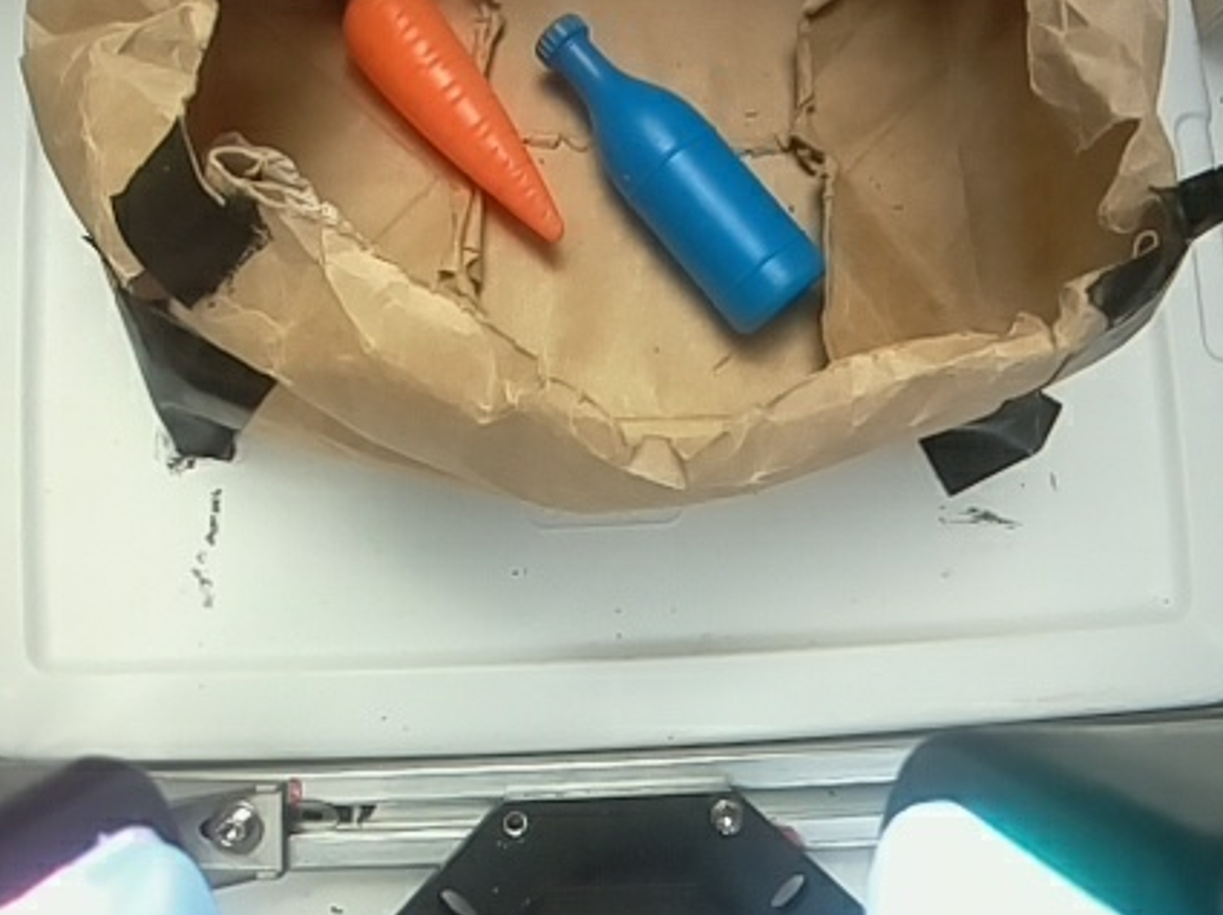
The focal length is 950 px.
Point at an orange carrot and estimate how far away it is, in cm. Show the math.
Location: (407, 47)
Opposite edges: (388, 102), (467, 49)
Span in pixels = √((467 - 388)² + (102 - 49)²) = 95 px
Real span ≈ 2.8 cm
Depth = focal length · real span / span in pixels = 950 · 2.8 / 95 = 28.0 cm
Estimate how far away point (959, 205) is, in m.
0.292
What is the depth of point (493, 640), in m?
0.285
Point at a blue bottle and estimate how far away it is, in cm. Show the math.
Location: (726, 228)
Opposite edges: (554, 23), (788, 304)
Span in pixels = √((788 - 554)² + (304 - 23)²) = 366 px
Real span ≈ 11.0 cm
Depth = focal length · real span / span in pixels = 950 · 11.0 / 366 = 28.6 cm
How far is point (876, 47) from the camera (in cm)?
29.3
